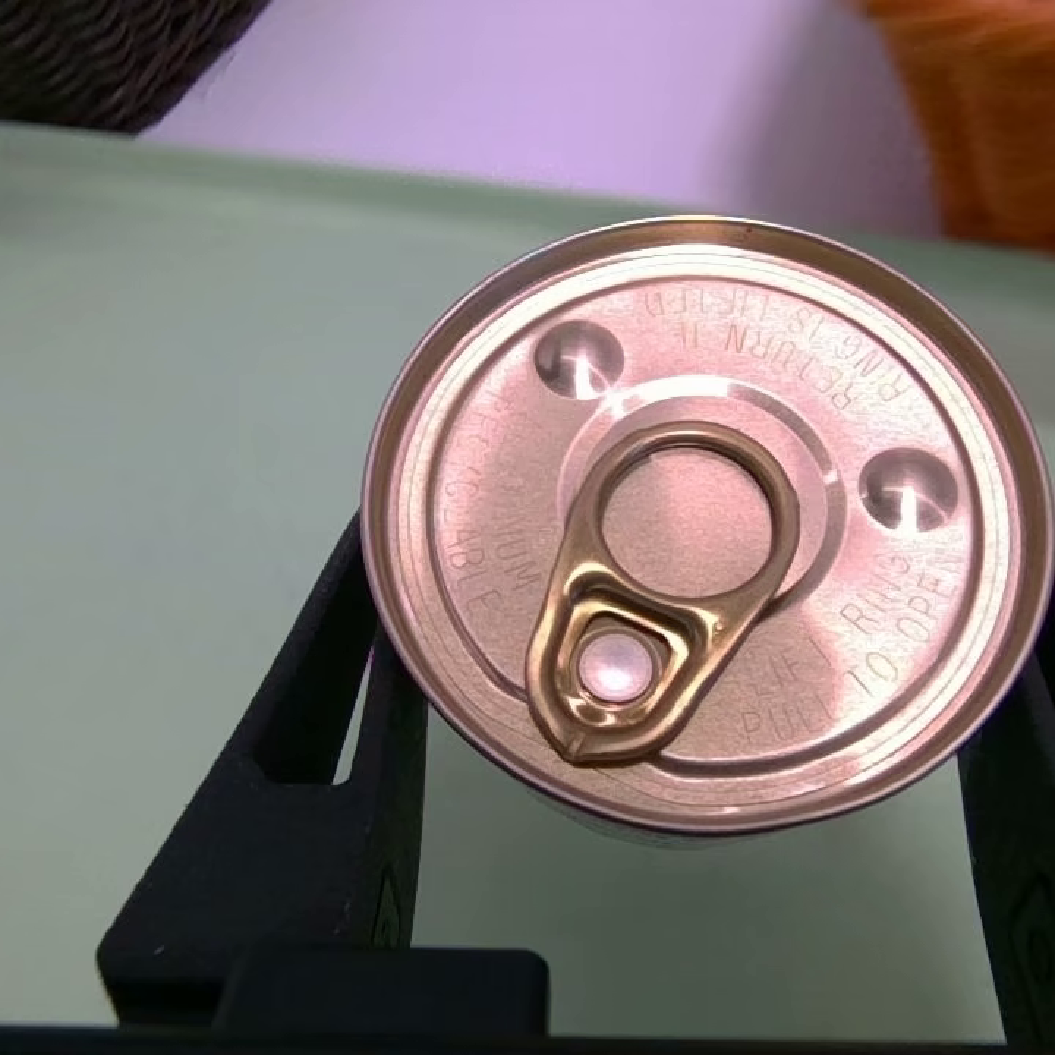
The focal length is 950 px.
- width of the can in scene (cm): 6.8
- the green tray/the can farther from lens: green tray
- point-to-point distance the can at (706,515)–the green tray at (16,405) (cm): 22.8
